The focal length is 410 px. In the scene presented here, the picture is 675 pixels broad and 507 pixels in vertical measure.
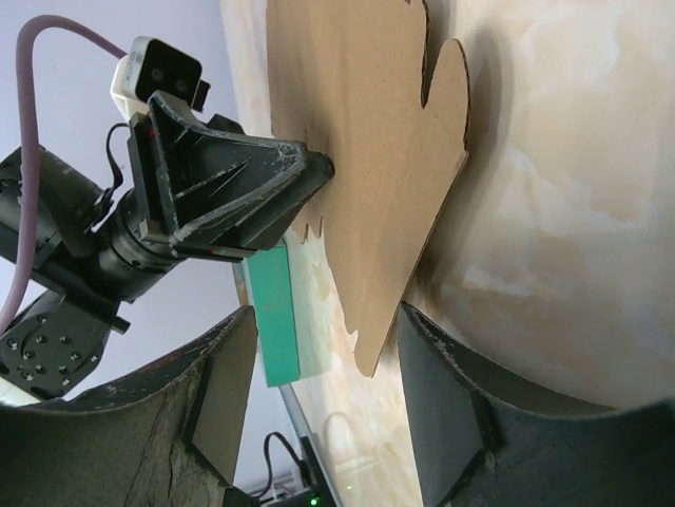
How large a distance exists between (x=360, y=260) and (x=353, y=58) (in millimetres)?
90

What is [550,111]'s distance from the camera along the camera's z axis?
0.08 meters

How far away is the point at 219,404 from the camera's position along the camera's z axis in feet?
0.32

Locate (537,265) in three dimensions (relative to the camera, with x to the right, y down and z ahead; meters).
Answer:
(0.046, 0.002, 0.095)

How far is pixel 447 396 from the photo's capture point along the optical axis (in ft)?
0.28

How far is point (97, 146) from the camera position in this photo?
0.55 metres

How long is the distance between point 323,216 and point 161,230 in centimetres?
9.4

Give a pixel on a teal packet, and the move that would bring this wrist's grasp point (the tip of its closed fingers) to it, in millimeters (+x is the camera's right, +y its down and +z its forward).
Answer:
(276, 311), offset (-59, 36, 283)

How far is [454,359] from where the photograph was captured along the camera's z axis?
0.310ft

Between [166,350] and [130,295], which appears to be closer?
[130,295]

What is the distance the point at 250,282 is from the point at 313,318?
8.9 centimetres

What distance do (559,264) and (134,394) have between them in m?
0.09

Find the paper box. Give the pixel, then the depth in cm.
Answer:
(369, 127), 16.5 cm

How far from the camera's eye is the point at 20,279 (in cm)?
25.5

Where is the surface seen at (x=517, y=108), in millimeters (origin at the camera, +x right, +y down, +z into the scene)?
(40, -33, 91)

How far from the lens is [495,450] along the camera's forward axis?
6.2 cm

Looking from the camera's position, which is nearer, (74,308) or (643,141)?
(643,141)

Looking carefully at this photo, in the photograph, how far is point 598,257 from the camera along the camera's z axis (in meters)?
0.08

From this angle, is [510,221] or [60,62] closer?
[510,221]
